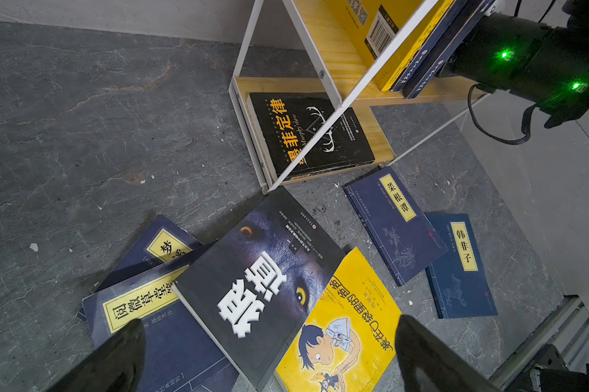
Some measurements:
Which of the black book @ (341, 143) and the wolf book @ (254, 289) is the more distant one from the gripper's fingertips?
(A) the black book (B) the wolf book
(A) the black book
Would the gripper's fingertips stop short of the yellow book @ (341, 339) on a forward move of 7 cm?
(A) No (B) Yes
(B) Yes
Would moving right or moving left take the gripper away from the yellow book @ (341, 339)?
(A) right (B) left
(B) left
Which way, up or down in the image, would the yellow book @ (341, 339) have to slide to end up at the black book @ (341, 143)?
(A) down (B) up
(B) up
